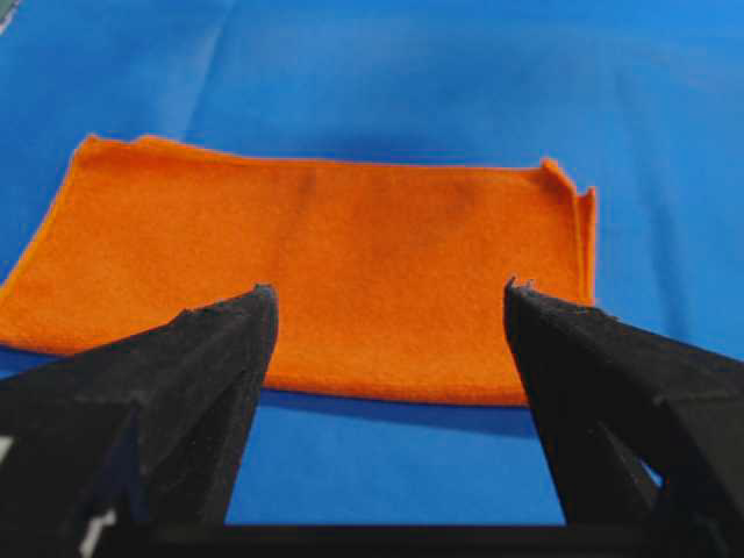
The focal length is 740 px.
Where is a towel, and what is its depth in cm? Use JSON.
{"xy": [388, 260], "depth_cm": 39.4}
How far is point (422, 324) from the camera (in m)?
0.37
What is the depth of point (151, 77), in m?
0.52
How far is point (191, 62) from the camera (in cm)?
52.3
